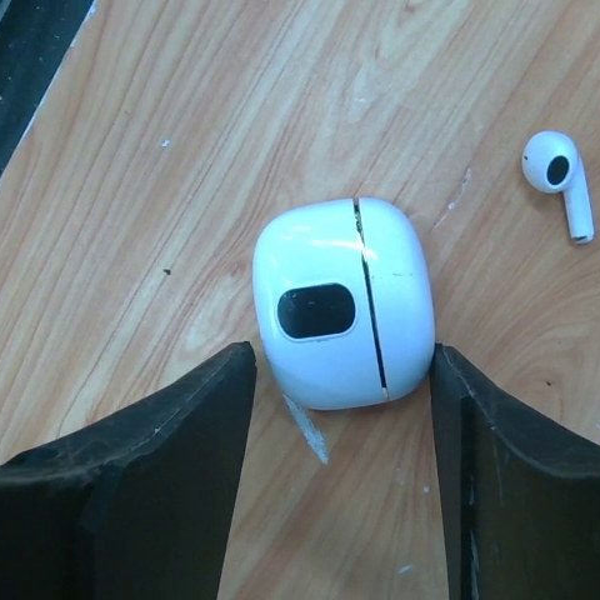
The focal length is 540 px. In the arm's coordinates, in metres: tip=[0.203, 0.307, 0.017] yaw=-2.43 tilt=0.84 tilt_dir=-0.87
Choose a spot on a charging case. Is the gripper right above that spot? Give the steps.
Charging case: at (339, 300)
Spot straight below the gripper: (335, 361)
Error right in the image ≈ 0.002 m
Error up in the image ≈ 0.018 m
Image right, in the arm's axes = (cos(yaw), sin(yaw)) = (cos(-2.43), sin(-2.43)) = (-0.757, -0.653)
Image up, in the arm's axes = (-sin(yaw), cos(yaw)) = (0.653, -0.757)
Move = error right × image right + error up × image up = 0.002 × (-0.757, -0.653) + 0.018 × (0.653, -0.757) = (0.010, -0.015) m
Goal = tip + move = (0.203, 0.307) + (0.010, -0.015) = (0.213, 0.292) m
Length of the move = √(0.010² + (-0.015)²) = 0.018 m
Lined up (within 0.02 m)? 0.018 < 0.02, so yes
